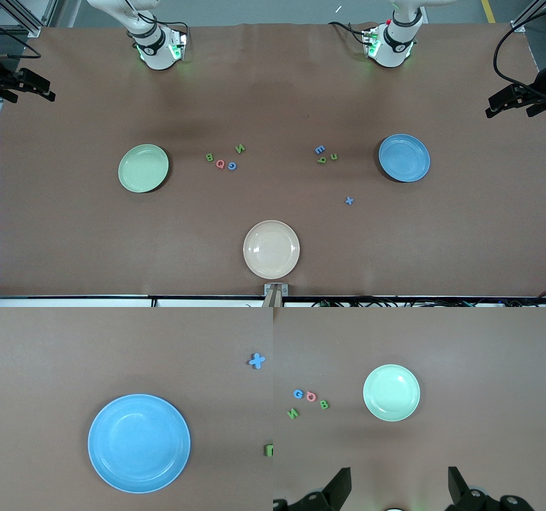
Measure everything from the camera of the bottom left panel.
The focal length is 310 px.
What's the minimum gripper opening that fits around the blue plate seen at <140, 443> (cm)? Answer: 20.1
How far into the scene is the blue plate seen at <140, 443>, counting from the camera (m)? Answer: 0.620
